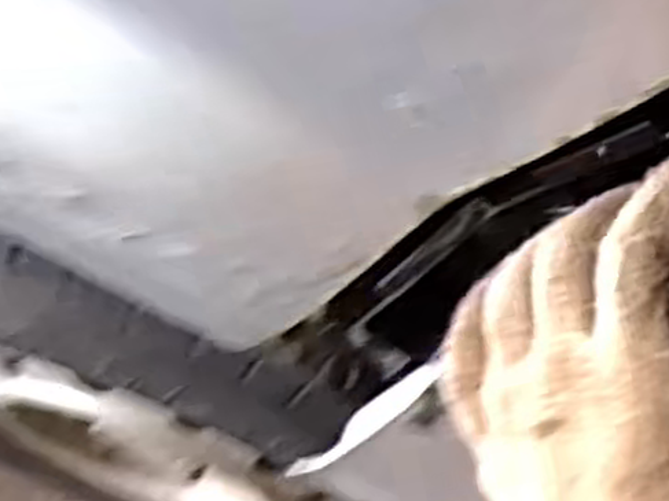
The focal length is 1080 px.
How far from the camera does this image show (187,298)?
1.231 ft

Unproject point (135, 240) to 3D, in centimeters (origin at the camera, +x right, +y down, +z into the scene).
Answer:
(-6.2, -0.3, 36.3)

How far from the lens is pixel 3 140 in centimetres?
34.8

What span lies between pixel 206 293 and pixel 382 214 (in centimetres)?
7.2

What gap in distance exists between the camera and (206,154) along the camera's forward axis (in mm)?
335

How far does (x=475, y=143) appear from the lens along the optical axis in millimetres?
303

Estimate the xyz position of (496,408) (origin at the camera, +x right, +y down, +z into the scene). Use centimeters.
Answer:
(4.3, 4.1, 27.9)

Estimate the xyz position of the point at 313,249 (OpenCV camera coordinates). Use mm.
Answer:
(-5, 0, 347)

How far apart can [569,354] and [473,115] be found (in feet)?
0.245

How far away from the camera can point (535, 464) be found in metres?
0.264

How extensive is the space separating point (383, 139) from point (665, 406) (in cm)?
11.7

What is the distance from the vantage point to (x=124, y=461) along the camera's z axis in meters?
0.888

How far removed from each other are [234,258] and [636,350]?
151mm

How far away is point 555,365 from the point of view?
264 mm

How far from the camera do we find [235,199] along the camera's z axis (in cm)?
34.3

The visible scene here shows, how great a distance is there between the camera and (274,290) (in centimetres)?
36.1

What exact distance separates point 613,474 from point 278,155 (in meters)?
0.142
